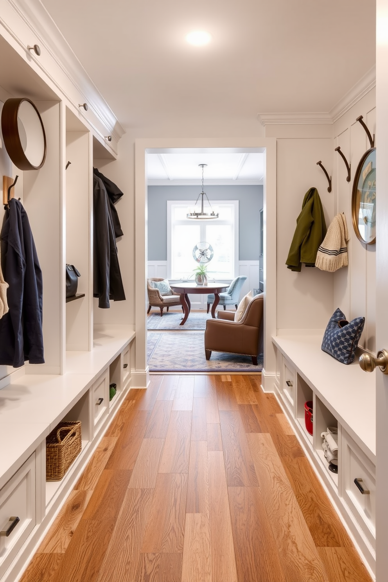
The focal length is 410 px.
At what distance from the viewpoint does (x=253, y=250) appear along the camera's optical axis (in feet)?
27.5

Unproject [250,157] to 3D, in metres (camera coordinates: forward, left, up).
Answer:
(6.04, -0.84, 1.97)

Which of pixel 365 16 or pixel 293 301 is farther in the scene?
pixel 293 301

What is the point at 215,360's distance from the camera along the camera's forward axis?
4680 mm

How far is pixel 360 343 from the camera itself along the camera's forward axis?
2.94 meters

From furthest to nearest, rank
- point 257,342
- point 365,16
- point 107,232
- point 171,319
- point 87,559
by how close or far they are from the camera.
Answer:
1. point 171,319
2. point 257,342
3. point 107,232
4. point 365,16
5. point 87,559

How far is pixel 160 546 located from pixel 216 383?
7.36ft

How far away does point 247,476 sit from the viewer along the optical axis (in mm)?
2225

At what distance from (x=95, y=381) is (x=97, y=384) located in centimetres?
11

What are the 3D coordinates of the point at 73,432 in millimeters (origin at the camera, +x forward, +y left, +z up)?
(2150, 633, -740)

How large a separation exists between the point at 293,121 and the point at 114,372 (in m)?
2.60

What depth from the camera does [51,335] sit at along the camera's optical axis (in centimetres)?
250

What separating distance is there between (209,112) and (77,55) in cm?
123

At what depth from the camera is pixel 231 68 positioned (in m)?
2.65

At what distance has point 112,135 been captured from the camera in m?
3.54

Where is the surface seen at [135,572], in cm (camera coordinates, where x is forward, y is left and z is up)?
(153, 22, -105)

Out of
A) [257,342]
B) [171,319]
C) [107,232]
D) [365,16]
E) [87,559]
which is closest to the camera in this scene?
[87,559]

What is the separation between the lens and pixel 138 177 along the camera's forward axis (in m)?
3.65

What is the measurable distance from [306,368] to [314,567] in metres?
1.24

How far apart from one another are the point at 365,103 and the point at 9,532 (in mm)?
3145

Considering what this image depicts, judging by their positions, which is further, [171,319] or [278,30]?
[171,319]

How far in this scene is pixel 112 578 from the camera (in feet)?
4.90

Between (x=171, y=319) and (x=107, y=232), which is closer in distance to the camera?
(x=107, y=232)
